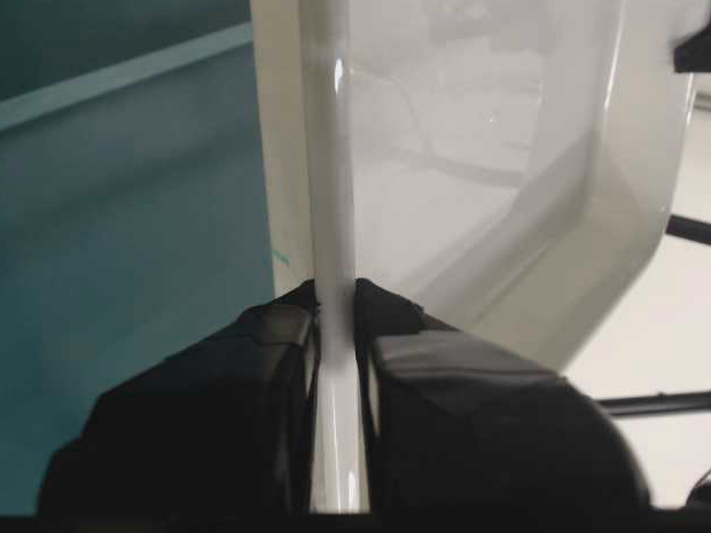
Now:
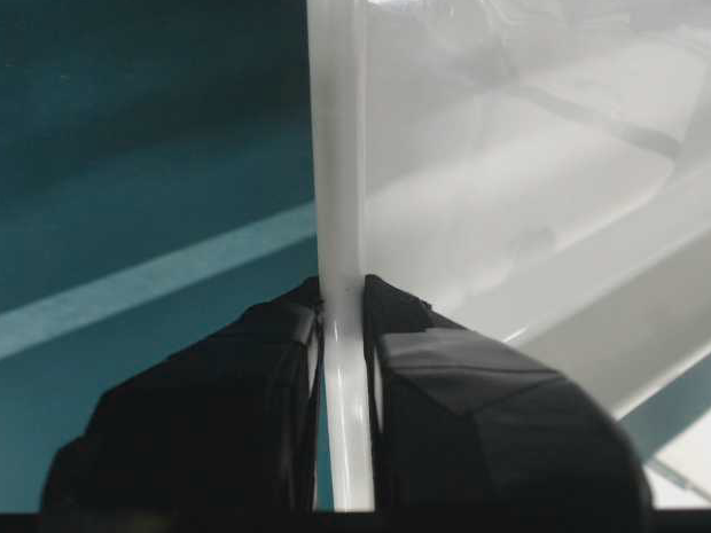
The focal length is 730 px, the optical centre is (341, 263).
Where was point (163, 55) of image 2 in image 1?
out of view
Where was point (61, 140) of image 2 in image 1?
out of view
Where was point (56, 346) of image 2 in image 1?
out of view
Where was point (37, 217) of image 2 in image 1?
out of view
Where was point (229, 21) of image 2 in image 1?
out of view
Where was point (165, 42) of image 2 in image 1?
out of view
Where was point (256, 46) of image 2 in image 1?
out of view
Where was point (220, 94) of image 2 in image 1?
out of view
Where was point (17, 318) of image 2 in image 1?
out of view
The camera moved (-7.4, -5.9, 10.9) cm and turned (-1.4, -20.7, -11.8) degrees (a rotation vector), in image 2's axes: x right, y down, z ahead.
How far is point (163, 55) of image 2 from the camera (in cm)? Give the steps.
In image 1: out of view, so can't triangulate
Estimated depth ≈ 17.1 cm
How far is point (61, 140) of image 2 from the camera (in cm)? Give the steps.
In image 1: out of view, so can't triangulate
Estimated depth ≈ 17.2 cm
